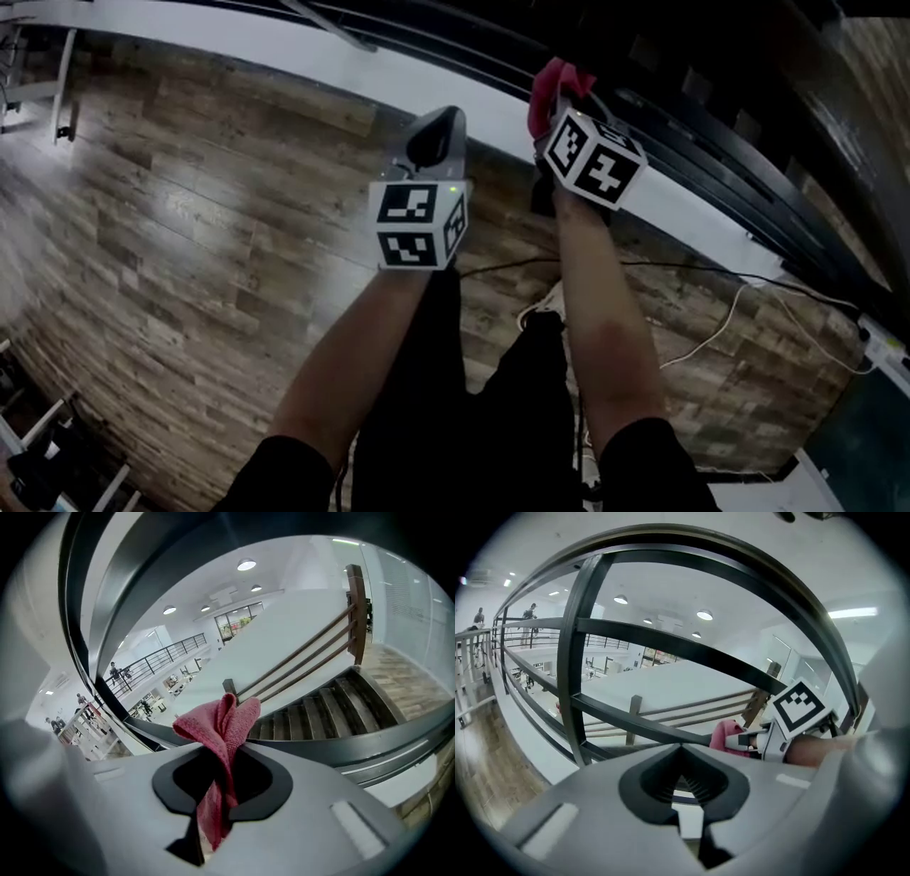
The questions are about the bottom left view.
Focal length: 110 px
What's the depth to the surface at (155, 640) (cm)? 512.3 centimeters
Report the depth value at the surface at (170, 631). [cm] 476.7 centimeters
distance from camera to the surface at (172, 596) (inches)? 138.1 inches
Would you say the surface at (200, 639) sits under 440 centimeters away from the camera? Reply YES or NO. NO
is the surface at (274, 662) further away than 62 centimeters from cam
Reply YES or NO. YES
